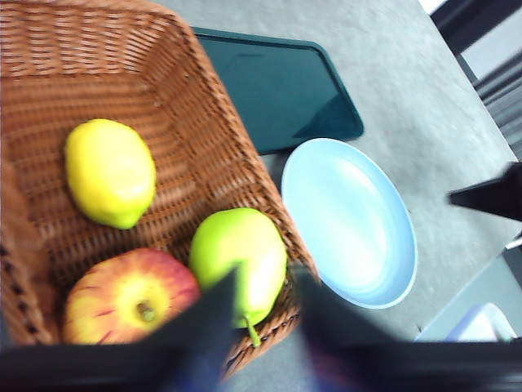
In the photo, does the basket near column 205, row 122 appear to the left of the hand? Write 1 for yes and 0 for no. 1
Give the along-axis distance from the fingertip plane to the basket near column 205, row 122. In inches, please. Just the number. 8.4
